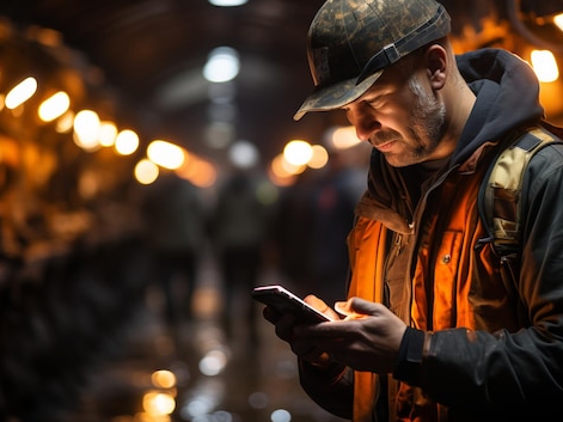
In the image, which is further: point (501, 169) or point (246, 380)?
point (246, 380)

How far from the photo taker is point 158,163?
21.8 m

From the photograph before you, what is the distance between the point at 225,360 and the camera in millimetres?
12076

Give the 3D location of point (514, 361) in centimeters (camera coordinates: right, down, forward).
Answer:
(58, 37, 243)

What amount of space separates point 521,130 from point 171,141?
78.4ft

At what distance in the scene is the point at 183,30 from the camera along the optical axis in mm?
19060

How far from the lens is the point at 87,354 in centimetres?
1191

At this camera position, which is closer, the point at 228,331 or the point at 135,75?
the point at 228,331

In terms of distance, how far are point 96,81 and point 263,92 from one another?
630 inches

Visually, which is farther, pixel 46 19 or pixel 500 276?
pixel 46 19

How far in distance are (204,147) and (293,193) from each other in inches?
1203

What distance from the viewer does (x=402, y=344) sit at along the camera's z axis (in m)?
2.54

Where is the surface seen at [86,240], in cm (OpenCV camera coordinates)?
(-268, 41, 1373)

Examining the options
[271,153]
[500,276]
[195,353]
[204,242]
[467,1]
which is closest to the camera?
[500,276]

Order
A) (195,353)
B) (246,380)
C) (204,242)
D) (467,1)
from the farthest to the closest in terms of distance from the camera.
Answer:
(204,242)
(195,353)
(246,380)
(467,1)

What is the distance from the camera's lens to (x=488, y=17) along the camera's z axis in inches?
280

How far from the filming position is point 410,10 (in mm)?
2770

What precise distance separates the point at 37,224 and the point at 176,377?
266 cm

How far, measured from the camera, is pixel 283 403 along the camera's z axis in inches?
376

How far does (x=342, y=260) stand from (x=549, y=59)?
2.93m

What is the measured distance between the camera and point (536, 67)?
623cm

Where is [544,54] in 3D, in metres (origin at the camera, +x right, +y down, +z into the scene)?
(1.65, -0.98, 6.14)

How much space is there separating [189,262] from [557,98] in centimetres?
845
